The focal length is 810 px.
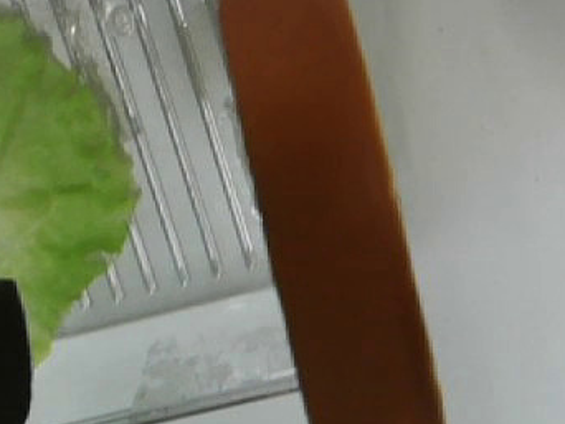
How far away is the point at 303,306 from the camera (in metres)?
0.119

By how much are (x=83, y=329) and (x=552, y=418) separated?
0.516 ft

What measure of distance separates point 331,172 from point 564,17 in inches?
5.89

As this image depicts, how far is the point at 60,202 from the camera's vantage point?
0.831 feet

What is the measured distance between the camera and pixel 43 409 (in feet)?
0.946

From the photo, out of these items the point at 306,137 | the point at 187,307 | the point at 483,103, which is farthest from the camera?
the point at 187,307

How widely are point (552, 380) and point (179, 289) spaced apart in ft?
0.412

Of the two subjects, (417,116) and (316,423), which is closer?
(316,423)

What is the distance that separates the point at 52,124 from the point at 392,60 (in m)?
0.103

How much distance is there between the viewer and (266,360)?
23.8 centimetres

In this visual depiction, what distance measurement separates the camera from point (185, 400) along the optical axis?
0.228m

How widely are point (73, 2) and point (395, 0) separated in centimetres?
9.6

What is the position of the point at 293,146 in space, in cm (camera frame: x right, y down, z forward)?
(0.1, -0.9, 11.4)

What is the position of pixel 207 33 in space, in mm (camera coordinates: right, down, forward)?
(-23, -53, 242)

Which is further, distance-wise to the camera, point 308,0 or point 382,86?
point 382,86

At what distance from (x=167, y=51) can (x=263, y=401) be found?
0.120 meters

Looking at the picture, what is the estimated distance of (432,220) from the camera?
257 mm

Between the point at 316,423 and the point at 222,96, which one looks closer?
the point at 316,423

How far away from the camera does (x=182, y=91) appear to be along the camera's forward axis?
248 mm

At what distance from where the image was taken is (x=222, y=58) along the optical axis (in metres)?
0.243

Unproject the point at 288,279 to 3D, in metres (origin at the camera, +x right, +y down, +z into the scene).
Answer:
(0.001, 0.010, 0.118)

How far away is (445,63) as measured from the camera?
0.787 feet

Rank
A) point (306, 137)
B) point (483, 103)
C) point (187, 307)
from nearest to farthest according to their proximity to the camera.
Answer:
point (306, 137), point (483, 103), point (187, 307)
